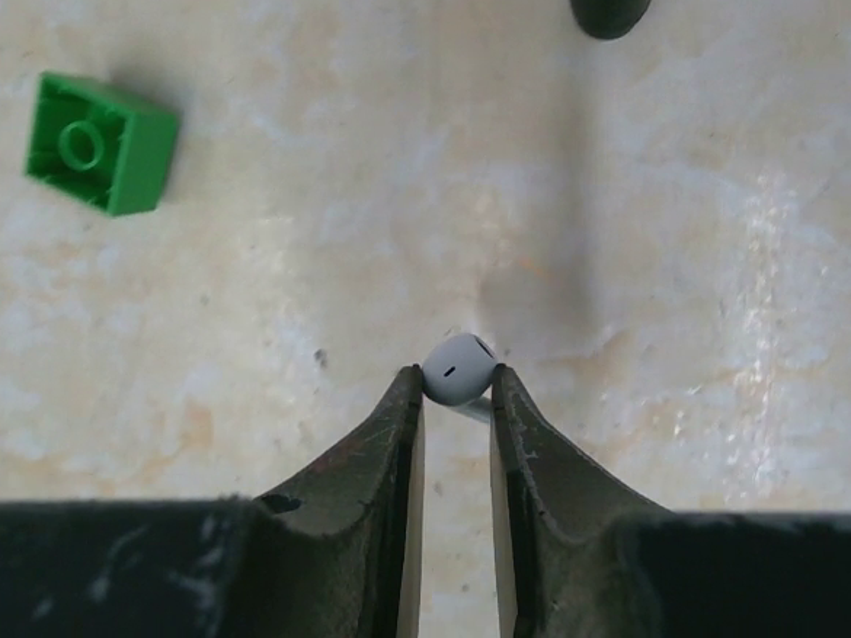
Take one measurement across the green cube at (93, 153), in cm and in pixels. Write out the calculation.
Real span: about 3.4 cm
Opposite edges: (77, 196), (118, 90)
Apparent span = sqrt((118 - 77)^2 + (196 - 90)^2) = 114 px
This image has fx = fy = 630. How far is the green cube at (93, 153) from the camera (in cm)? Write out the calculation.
Depth = focal length * real span / apparent span = 630 * 3.4 / 114 = 18.8 cm
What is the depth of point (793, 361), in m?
0.172
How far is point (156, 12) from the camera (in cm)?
18.9
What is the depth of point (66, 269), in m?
0.217
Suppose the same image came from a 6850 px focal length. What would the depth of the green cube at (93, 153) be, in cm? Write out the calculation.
Depth = focal length * real span / apparent span = 6850 * 3.4 / 114 = 204.3 cm
